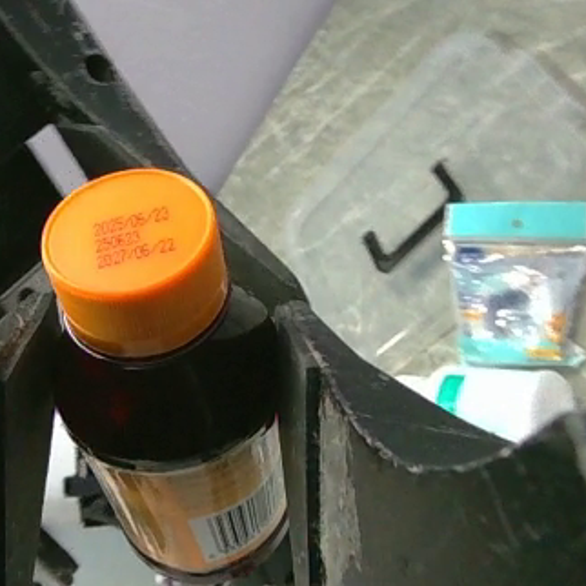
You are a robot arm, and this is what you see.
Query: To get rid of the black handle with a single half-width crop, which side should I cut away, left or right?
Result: Right
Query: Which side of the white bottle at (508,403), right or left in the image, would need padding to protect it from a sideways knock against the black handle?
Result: Left
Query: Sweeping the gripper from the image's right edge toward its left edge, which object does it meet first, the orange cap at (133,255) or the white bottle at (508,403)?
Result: The white bottle
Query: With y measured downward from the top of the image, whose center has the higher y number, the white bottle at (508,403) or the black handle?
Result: The white bottle
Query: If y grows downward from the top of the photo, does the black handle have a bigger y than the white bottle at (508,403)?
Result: No
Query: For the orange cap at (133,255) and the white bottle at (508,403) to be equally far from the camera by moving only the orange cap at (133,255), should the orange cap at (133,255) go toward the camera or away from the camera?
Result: Away from the camera
